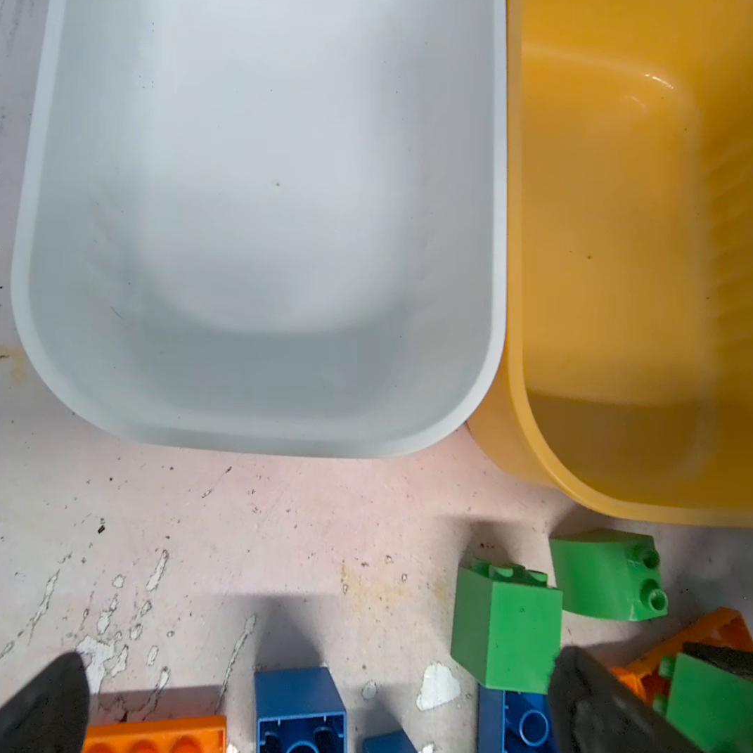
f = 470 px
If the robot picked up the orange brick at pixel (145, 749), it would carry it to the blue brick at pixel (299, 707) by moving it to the right in the frame.
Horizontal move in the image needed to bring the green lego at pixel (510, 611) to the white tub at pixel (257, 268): left.
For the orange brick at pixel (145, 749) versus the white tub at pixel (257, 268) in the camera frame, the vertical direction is down.
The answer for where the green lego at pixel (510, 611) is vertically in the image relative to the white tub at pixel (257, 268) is down.
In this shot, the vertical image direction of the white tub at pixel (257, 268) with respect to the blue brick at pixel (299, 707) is up.
